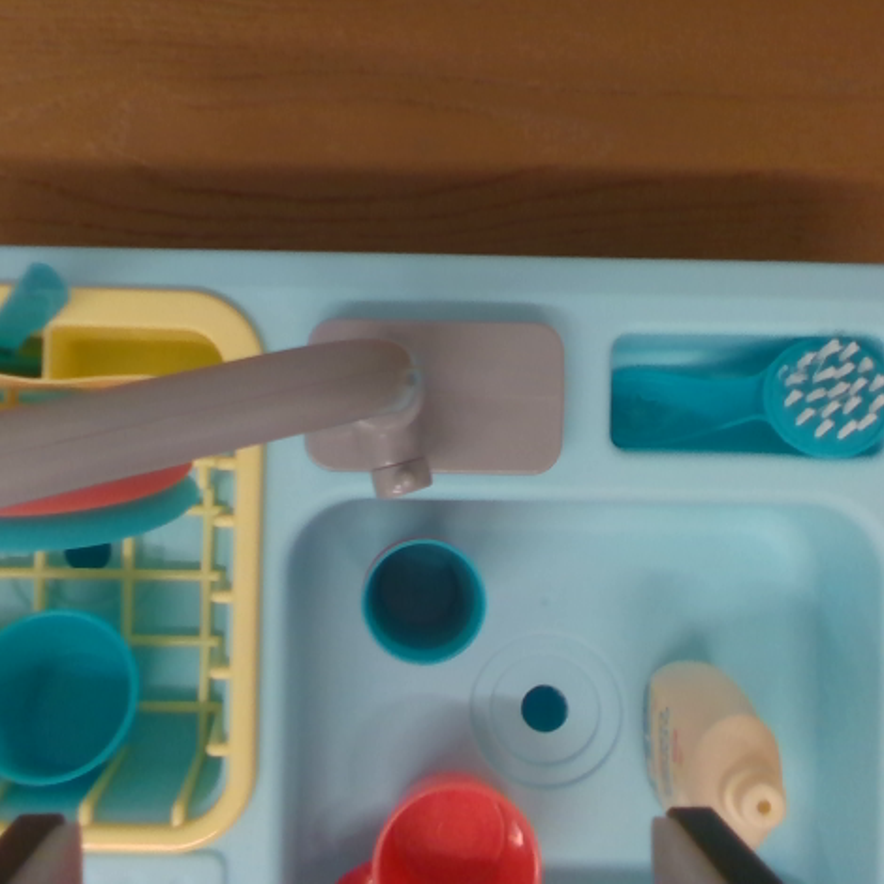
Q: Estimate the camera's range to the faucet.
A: 21.4 centimeters
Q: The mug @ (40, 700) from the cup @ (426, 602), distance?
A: 15.0 centimeters
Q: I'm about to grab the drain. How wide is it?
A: 5.8 centimeters
